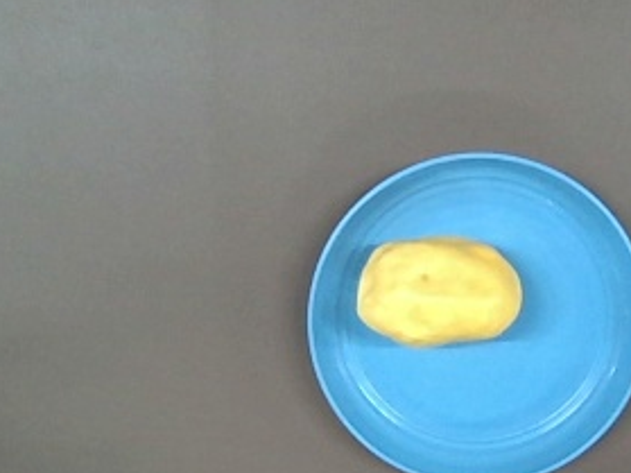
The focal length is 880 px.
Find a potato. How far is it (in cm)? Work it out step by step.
Location: (437, 290)
Edge pixels: (358, 293), (521, 293)
Span in pixels = 521 - 358 = 163 px
Physical span: about 9.0 cm
Depth = focal length * physical span / span in pixels = 880 * 9.0 / 163 = 48.6 cm
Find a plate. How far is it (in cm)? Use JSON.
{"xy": [557, 390], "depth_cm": 54.0}
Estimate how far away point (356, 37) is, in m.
0.501
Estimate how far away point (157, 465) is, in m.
0.562
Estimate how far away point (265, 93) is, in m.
0.509
